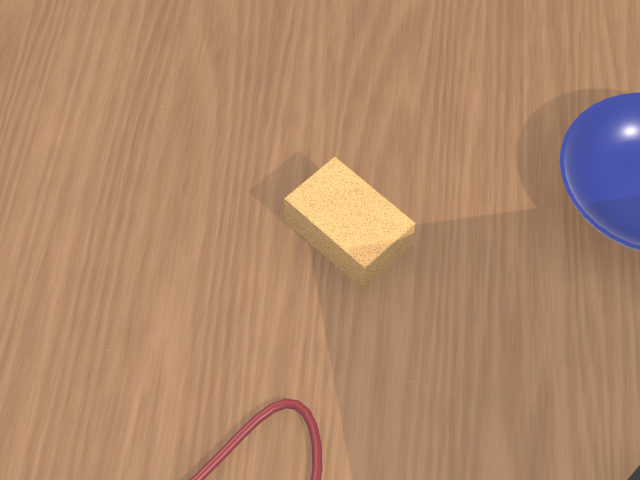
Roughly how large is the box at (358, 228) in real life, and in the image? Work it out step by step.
Real span ≈ 7.8 cm
Endpoints: (304, 181), (394, 260)
Span in pixels = √((394 − 304)² + (260 − 181)²) = 120 px
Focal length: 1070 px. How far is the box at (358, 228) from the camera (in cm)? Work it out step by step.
Depth = focal length × real span ÷ span in pixels = 1070 × 7.8 ÷ 120 = 69.5 cm
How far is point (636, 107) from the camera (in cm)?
74.3
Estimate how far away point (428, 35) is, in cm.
80.4
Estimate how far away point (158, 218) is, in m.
0.721
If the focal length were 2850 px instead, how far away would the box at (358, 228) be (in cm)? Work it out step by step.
Depth = focal length × real span ÷ span in pixels = 2850 × 7.8 ÷ 120 = 185.2 cm
